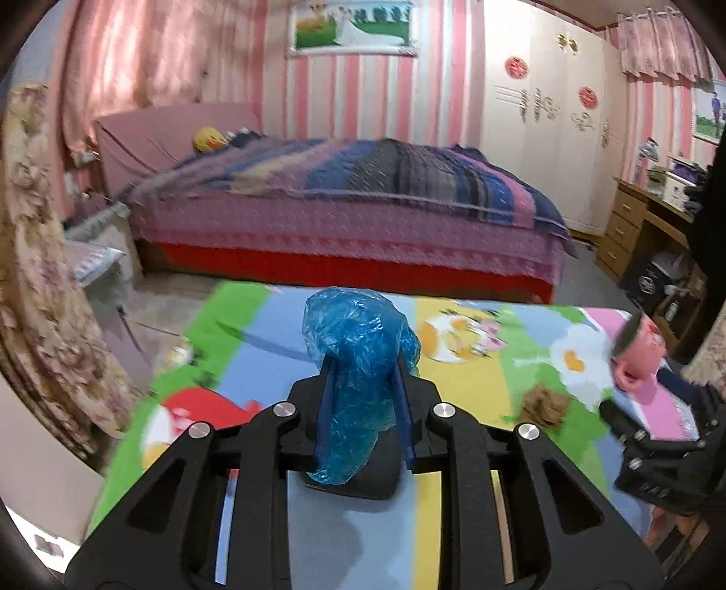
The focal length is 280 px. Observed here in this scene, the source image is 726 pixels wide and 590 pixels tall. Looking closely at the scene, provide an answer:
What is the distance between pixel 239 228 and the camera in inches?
40.98

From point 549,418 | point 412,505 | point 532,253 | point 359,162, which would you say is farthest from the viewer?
point 359,162

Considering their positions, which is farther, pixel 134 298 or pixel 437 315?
pixel 134 298

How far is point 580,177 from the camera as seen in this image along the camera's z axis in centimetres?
182.5

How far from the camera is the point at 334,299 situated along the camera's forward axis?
0.13 m

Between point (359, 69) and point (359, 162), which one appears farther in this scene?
point (359, 69)

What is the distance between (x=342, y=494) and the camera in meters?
0.16

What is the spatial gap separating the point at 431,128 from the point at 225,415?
2.91 m

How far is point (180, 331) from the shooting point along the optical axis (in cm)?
96.0

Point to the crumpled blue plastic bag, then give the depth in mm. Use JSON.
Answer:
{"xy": [359, 363], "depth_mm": 105}

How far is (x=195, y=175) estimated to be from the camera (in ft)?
3.58

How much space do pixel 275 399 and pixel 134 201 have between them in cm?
145.3

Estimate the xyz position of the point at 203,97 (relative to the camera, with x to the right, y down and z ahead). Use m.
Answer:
(-1.397, -1.669, 1.728)

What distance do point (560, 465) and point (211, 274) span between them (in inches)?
55.76

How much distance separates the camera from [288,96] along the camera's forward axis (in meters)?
2.38

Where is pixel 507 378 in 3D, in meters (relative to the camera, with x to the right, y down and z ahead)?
(0.150, 0.093, 0.253)

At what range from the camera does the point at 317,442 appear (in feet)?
0.22

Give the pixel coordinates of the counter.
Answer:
[426,529]

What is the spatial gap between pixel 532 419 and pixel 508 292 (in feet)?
3.08
